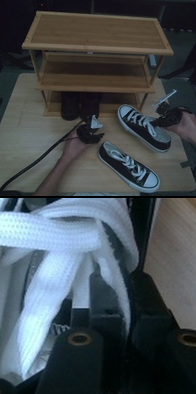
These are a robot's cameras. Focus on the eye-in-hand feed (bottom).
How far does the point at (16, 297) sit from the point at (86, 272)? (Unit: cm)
3.8 cm
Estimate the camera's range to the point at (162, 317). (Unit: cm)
7.9 cm
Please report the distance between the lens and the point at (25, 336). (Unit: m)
0.125 m
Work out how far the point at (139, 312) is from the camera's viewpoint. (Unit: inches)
3.2 in
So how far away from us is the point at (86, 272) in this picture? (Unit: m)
0.115 m
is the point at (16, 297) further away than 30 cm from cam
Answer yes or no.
no
